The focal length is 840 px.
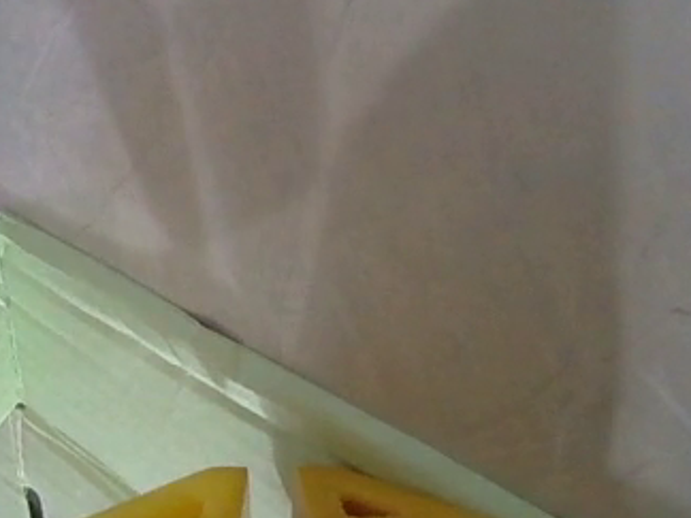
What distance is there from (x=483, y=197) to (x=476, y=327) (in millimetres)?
12

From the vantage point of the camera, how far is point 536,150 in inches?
2.51

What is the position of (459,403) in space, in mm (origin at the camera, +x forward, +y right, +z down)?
(79, 10, 13)

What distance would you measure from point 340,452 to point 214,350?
19 mm

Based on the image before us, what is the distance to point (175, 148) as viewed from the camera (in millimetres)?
90

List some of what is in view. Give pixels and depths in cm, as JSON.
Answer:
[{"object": "box", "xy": [167, 389], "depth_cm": 10.7}]

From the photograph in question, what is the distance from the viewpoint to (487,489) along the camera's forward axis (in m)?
0.081

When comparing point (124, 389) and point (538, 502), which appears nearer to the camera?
point (538, 502)

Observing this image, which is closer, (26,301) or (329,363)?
(329,363)

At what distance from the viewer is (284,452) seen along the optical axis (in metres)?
0.097

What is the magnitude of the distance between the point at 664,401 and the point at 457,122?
2.6 cm

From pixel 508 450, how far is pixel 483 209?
0.075 ft

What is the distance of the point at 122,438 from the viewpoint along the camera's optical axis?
12.0 centimetres

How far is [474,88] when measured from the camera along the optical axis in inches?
2.55

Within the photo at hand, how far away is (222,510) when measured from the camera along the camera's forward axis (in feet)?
0.264

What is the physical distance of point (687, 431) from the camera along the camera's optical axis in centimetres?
6.6

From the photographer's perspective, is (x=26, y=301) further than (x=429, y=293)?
Yes

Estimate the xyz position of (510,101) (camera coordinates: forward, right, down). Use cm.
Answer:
(6.3, 1.2, -1.2)
